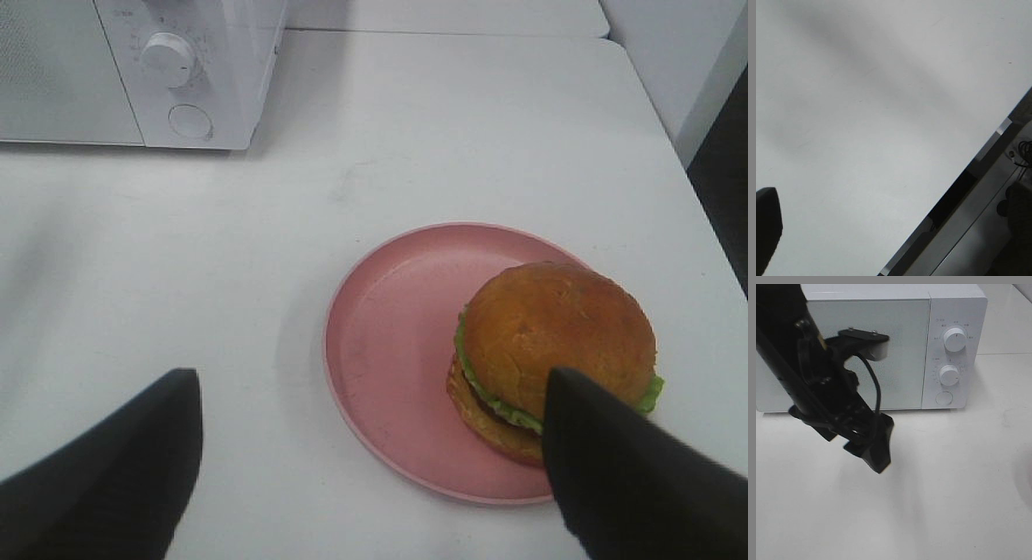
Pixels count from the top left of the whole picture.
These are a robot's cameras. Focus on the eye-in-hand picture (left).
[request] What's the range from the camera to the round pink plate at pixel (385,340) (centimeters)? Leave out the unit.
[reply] 40.8
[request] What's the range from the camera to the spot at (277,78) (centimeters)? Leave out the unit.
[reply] 62.5
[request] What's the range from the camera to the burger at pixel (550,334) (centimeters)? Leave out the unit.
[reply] 29.9
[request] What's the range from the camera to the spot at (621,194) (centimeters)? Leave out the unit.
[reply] 51.6
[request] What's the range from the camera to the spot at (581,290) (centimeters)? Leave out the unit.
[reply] 31.0
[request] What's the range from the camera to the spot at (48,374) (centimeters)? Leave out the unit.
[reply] 39.5
